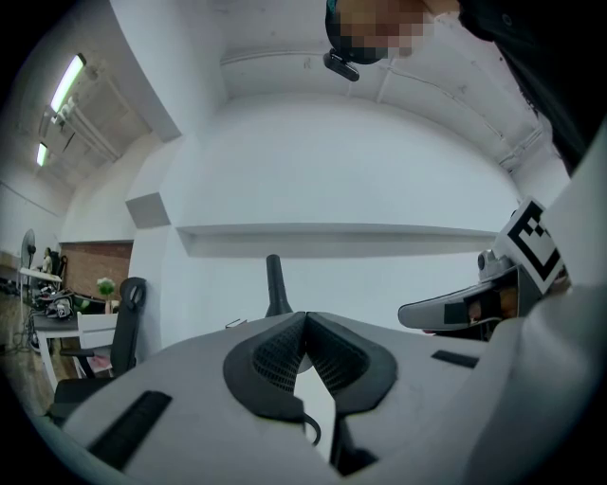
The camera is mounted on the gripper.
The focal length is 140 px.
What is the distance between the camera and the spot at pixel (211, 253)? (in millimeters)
around 798 millimeters
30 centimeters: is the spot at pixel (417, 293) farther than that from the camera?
yes
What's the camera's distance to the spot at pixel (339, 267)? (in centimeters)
around 78.8 centimeters
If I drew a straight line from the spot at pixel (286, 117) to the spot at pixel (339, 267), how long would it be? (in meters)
around 1.233 meters
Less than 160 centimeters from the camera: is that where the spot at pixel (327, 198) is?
yes
